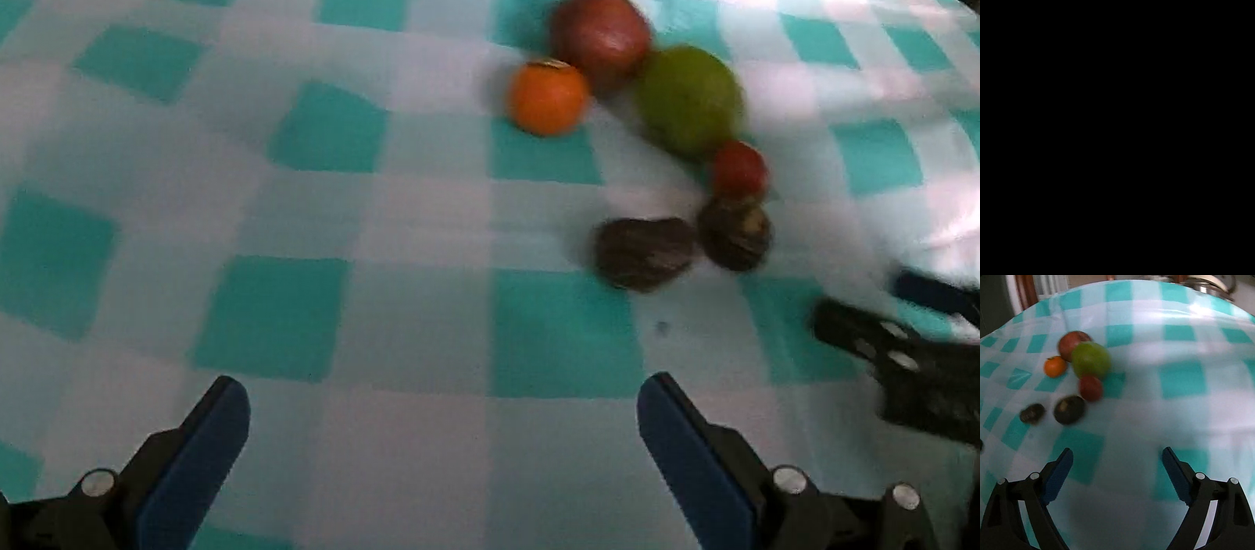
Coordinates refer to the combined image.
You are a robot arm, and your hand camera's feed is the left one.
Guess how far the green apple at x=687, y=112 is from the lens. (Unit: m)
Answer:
0.22
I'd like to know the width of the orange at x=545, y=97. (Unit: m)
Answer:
0.04
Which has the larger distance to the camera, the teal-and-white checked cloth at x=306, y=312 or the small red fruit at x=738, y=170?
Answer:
small red fruit
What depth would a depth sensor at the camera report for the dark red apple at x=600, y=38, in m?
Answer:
0.23
